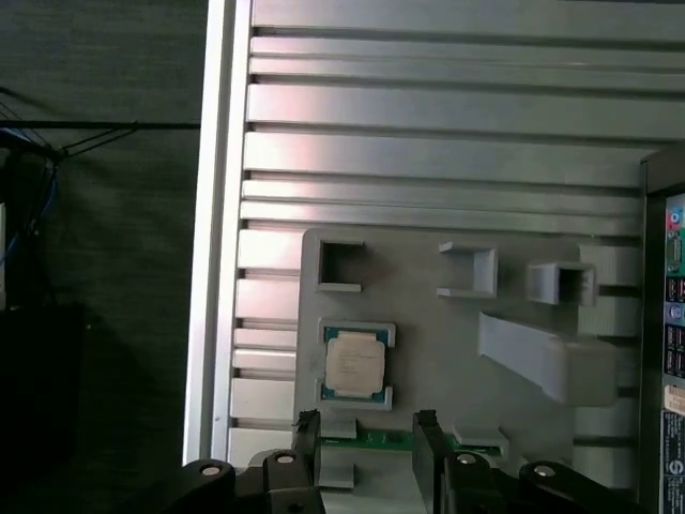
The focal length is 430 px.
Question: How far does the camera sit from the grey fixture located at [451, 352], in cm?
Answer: 33.0 centimetres

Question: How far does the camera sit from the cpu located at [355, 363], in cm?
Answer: 31.6 centimetres

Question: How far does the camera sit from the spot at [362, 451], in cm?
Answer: 32.8 centimetres

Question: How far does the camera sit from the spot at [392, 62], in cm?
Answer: 34.4 centimetres

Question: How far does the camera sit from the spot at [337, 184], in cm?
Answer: 34.3 centimetres

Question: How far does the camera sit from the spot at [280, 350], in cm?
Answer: 34.1 centimetres

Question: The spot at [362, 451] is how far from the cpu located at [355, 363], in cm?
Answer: 7.3 centimetres

